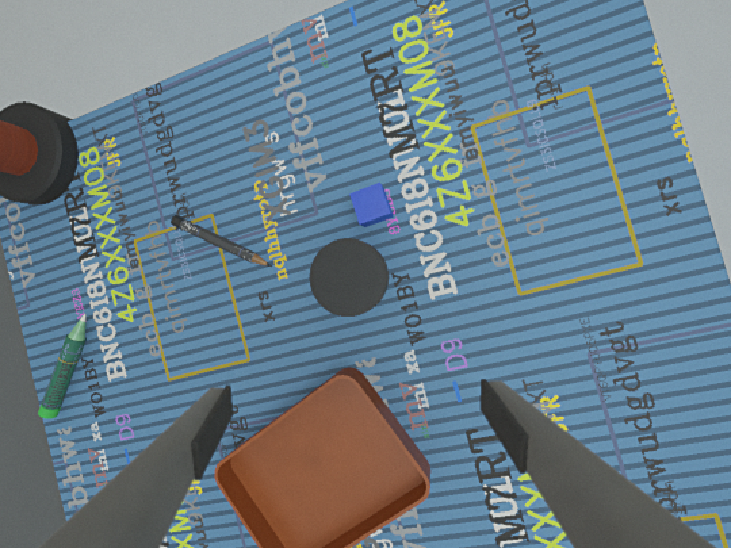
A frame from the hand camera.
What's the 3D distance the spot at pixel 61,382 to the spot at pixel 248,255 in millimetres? 213
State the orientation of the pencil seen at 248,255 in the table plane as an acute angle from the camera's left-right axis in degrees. 24
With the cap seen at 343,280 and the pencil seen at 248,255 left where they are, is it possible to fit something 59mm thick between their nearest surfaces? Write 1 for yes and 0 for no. 0
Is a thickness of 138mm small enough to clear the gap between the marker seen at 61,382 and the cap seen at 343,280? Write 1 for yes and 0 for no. 1
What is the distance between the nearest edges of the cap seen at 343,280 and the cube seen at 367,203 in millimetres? 11
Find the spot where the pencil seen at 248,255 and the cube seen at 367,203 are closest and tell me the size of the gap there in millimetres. 81
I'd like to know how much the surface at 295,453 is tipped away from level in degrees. 0
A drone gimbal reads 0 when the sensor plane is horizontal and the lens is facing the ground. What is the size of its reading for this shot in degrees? 10
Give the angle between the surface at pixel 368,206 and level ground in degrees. 0
